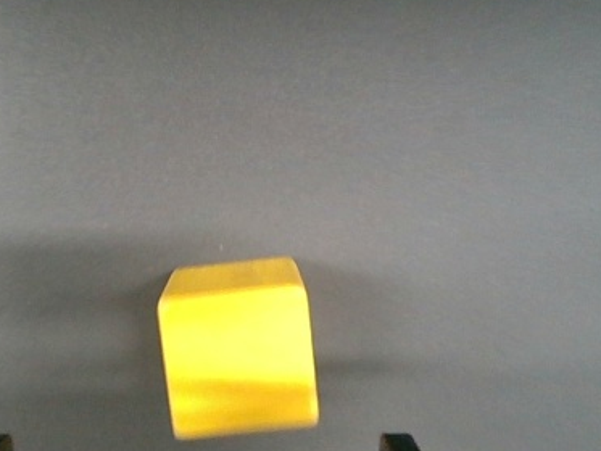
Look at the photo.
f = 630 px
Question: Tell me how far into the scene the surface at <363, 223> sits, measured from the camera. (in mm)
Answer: Close to 251mm.

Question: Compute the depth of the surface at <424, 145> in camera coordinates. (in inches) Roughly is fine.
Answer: That's 10in.

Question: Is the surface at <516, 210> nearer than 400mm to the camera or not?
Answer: Yes.

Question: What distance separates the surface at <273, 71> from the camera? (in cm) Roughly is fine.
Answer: Estimated at 24cm.

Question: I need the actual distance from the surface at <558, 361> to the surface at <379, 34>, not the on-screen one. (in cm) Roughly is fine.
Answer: roughly 15cm

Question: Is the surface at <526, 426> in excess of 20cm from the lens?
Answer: Yes.

